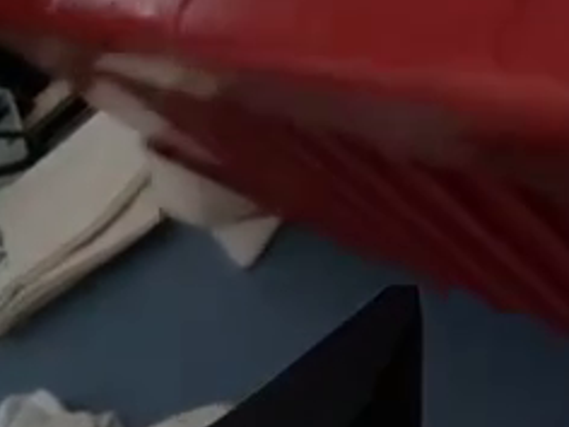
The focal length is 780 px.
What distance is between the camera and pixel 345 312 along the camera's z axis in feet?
1.255

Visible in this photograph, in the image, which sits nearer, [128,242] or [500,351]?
[500,351]

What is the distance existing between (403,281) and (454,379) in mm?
65

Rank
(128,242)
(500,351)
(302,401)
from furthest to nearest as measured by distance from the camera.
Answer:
1. (128,242)
2. (500,351)
3. (302,401)

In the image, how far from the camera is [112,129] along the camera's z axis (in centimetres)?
61.2

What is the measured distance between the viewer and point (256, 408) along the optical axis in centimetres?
7.2

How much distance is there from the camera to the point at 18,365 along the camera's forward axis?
0.531 metres

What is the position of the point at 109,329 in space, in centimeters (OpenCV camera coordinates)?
(-10.0, 6.8, 49.8)

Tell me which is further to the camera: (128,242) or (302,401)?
(128,242)

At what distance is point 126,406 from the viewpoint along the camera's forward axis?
44.2cm

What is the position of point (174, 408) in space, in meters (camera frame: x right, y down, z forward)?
(-0.052, 0.098, 0.418)

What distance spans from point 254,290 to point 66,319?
0.508ft

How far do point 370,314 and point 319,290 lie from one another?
0.311m

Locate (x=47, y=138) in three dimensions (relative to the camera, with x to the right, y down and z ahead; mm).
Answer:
(-199, -66, 730)

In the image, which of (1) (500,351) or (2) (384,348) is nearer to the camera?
(2) (384,348)

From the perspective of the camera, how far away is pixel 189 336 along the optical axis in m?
0.448

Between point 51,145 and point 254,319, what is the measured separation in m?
0.363

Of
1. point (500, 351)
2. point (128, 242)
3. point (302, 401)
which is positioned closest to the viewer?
point (302, 401)

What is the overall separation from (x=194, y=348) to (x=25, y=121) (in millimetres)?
392

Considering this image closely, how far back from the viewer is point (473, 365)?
0.316 m

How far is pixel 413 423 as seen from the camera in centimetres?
9.4

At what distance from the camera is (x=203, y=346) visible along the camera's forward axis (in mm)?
434
